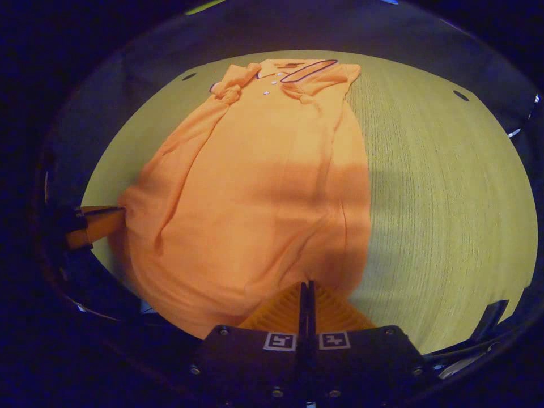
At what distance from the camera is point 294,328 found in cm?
7.7

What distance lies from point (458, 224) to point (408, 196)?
7.9cm

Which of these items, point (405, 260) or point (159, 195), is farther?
point (159, 195)

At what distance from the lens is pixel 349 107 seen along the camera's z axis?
0.198 metres

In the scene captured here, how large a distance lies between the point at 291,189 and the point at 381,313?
163mm

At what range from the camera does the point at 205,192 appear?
0.196 metres

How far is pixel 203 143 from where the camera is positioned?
227 millimetres

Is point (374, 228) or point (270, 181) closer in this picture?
point (374, 228)

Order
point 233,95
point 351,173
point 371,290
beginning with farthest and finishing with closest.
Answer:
point 233,95
point 351,173
point 371,290

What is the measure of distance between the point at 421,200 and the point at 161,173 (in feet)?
1.077

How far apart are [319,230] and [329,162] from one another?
0.080 metres

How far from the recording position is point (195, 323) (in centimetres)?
14.8

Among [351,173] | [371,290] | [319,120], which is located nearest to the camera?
[371,290]

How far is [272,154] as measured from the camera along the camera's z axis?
194mm

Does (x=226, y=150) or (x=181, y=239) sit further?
(x=226, y=150)

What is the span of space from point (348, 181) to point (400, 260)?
0.103m

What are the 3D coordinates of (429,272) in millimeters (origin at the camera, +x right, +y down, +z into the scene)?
(149, 77, 114)

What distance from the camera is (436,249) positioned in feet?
0.393

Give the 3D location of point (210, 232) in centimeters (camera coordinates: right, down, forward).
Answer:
(-6.5, 3.2, 18.0)

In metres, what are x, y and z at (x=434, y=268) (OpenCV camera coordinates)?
(0.156, 0.074, 0.114)

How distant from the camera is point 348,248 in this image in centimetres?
14.4

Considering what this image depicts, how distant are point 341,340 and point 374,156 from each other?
0.195 meters

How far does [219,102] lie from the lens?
25.7 cm
